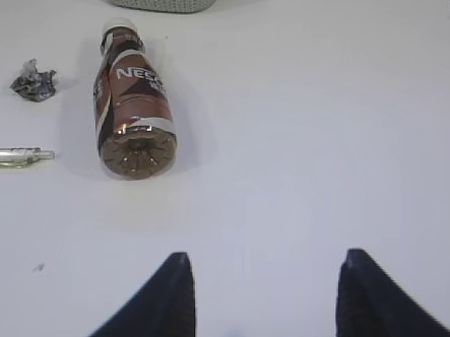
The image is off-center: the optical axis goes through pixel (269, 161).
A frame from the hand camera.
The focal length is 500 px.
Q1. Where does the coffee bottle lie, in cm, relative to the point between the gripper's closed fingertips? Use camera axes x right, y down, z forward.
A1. (-9.5, -4.8, 23.7)

